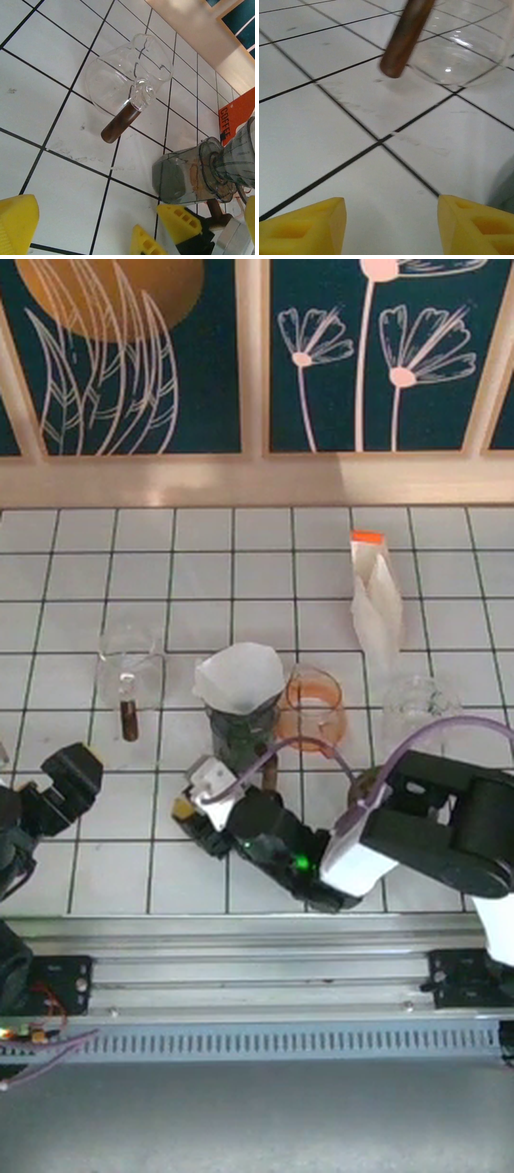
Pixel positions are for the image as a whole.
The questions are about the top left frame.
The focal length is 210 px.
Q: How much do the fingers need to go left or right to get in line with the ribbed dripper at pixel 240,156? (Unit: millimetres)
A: 120 millimetres to the right.
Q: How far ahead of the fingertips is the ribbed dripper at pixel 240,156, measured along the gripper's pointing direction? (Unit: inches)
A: 5.5 inches.
